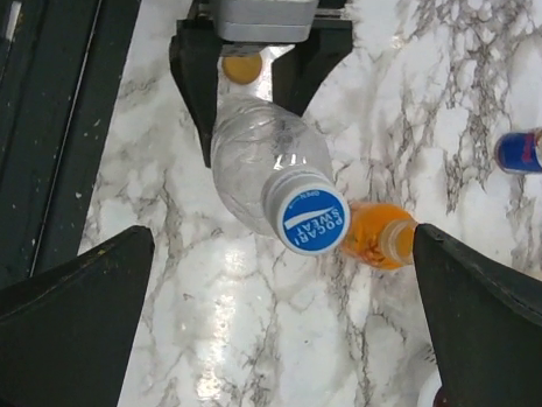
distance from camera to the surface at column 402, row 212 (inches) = 16.6
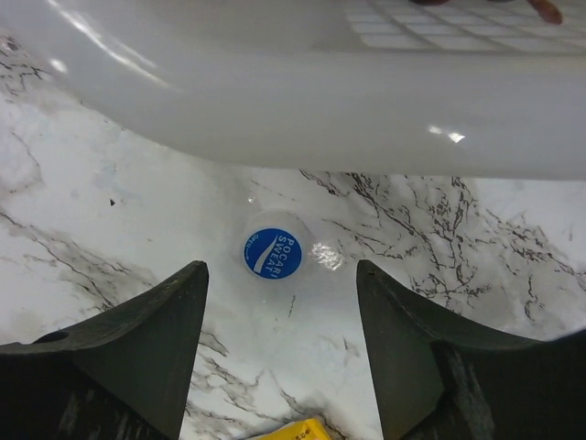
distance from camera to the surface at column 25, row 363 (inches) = 2.0
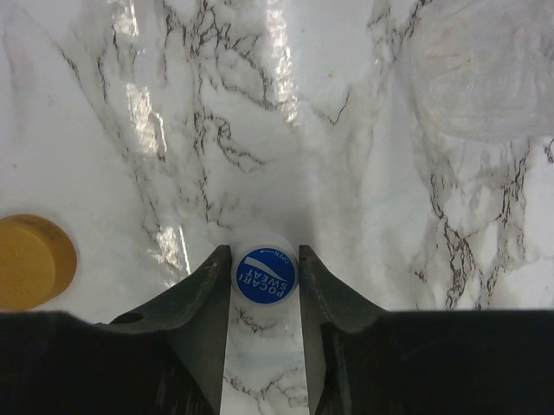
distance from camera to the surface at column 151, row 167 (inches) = 5.7
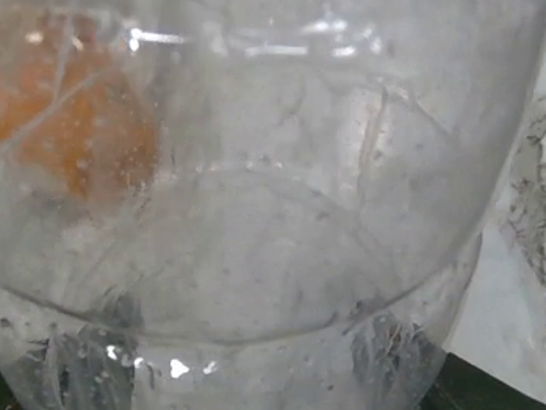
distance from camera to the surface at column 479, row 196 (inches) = 10.7
